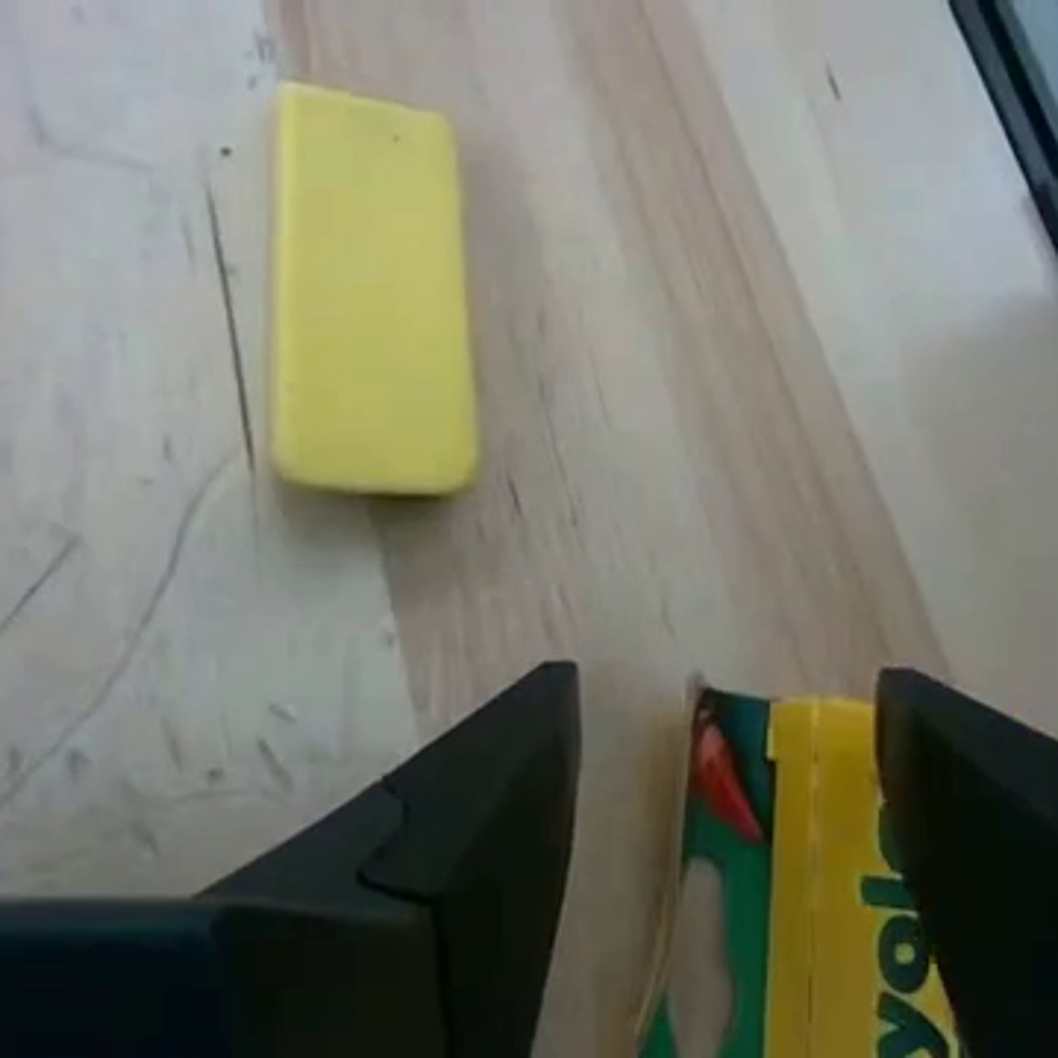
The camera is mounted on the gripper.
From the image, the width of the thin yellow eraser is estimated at 2.1 cm.
